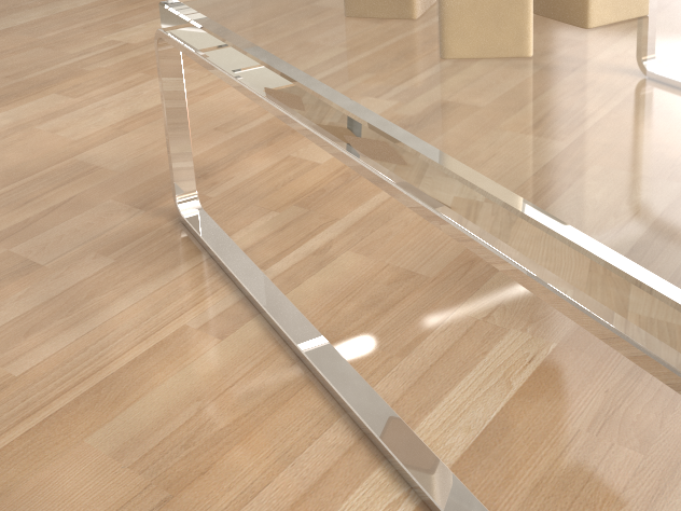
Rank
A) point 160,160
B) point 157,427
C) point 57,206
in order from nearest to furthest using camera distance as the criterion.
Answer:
1. point 157,427
2. point 57,206
3. point 160,160

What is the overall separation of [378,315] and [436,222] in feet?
1.07

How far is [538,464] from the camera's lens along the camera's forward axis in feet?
2.29

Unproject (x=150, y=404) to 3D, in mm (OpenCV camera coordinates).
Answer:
(-149, 115, 766)

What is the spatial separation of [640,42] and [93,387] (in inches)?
19.9

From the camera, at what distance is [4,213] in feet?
3.52

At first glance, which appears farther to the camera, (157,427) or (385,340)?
(385,340)

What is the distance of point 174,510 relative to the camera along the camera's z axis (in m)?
0.67

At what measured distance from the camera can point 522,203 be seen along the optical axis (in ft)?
1.58

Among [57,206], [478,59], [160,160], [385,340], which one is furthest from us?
[160,160]

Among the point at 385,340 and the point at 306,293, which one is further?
the point at 306,293

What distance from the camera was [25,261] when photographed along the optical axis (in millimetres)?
973

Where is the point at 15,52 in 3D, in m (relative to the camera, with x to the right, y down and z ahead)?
(-0.60, -0.36, 1.66)

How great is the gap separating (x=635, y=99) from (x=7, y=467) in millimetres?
505

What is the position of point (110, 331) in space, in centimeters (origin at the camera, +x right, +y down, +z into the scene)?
(-20, 7, 86)

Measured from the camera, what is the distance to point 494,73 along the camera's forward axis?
656mm

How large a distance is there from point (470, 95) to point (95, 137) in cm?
77

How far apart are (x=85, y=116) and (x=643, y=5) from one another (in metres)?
0.85

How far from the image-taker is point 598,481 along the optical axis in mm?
681

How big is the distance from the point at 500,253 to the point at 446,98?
15 centimetres

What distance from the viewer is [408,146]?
0.55 m

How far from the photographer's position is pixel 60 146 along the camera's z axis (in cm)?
125

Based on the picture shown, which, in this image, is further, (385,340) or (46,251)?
(46,251)
